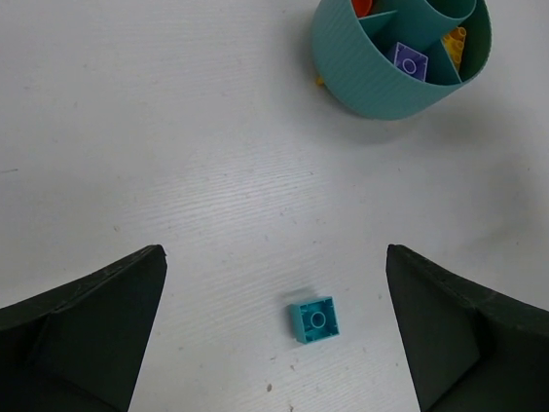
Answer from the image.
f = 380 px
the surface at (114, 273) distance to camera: 114 mm
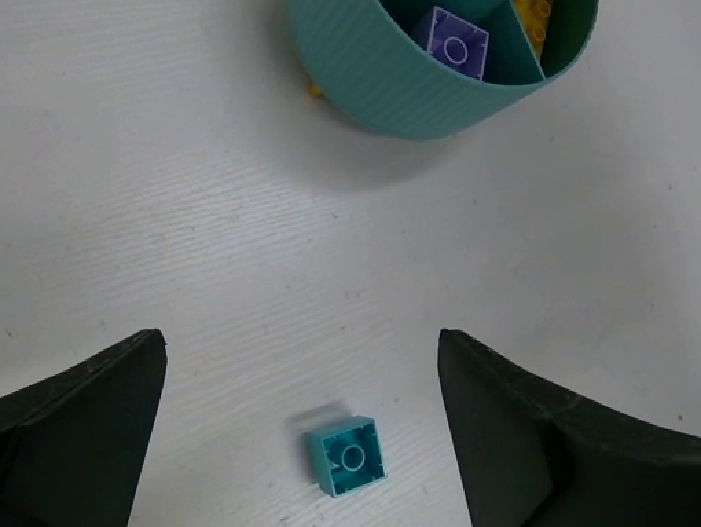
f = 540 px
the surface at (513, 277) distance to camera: 360 mm
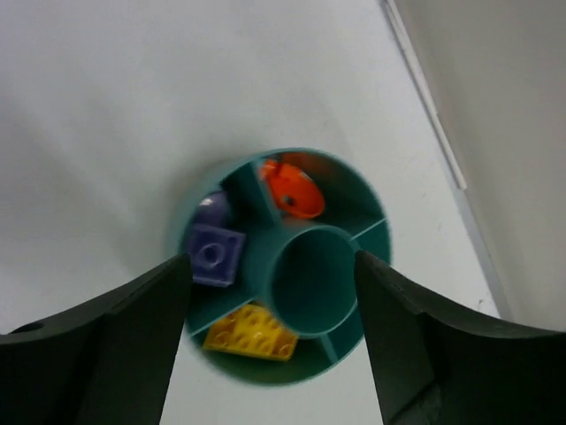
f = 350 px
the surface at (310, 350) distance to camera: 244 mm
